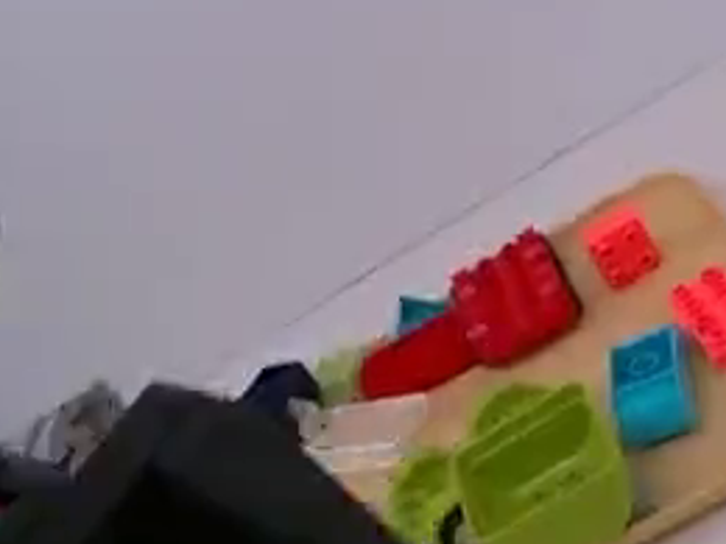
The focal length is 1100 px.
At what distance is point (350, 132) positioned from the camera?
0.741 m

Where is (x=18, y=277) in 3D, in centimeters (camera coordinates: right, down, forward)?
(-23.1, 0.6, 77.1)

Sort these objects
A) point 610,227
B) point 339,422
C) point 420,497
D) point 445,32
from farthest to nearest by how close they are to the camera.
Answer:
point 445,32
point 339,422
point 610,227
point 420,497

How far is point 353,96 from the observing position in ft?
2.392

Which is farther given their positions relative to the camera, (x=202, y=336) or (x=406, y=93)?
(x=202, y=336)

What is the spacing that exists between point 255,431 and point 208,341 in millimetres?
639

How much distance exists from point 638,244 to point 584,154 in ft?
0.607

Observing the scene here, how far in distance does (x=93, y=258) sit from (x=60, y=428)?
13.2 centimetres

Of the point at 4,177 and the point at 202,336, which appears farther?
the point at 202,336

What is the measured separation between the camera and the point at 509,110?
73.9 centimetres

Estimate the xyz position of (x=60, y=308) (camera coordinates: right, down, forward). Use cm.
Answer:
(-20.8, 2.7, 78.3)

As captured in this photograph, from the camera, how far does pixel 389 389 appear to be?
0.606m

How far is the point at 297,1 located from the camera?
0.703 metres

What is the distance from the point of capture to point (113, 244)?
764 millimetres

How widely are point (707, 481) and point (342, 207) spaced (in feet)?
1.304

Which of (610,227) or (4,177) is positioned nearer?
(610,227)

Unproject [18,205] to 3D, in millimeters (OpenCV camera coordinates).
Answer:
(-223, -41, 749)

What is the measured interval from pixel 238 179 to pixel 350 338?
129mm

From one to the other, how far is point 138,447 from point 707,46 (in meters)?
0.644

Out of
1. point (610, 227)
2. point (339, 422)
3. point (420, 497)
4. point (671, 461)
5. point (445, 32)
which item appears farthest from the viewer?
point (445, 32)

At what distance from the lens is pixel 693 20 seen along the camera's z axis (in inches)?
28.31

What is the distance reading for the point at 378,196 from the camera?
2.496 feet

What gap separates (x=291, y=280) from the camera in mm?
785
